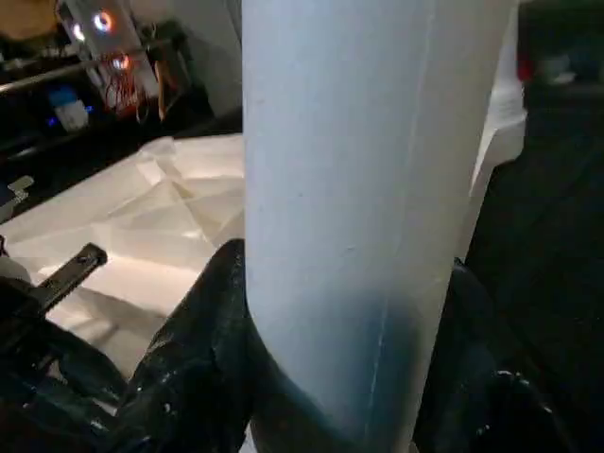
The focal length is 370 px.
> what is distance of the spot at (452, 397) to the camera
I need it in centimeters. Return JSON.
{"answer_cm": 6.4}
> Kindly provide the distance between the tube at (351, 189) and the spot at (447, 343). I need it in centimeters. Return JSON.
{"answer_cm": 3.6}
